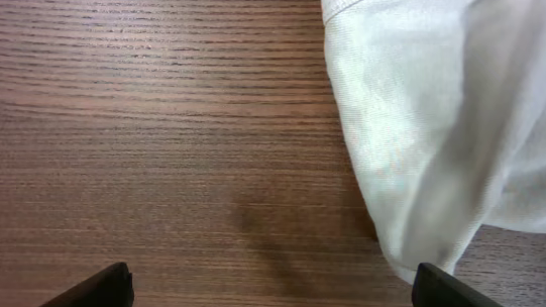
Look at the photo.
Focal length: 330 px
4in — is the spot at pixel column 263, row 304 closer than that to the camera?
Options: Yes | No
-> No
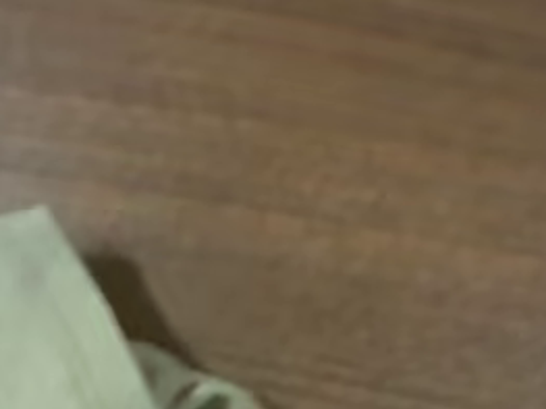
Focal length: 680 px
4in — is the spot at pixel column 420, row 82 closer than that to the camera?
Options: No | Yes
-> No
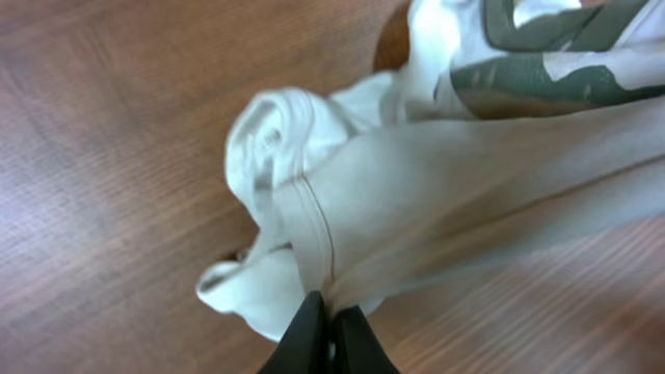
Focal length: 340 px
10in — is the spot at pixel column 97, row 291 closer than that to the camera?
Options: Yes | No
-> Yes
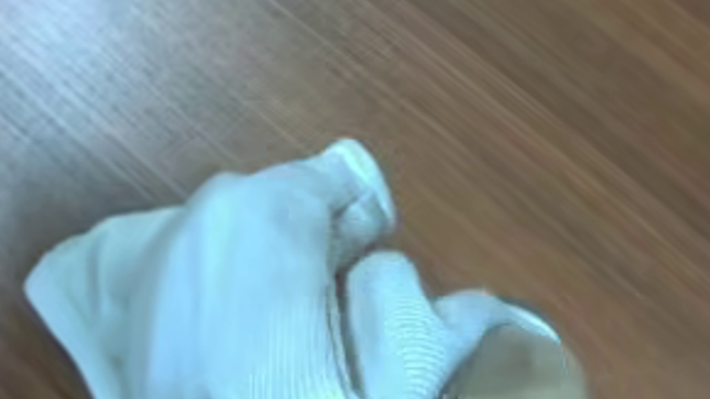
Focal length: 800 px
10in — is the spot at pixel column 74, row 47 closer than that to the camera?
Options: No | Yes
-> No
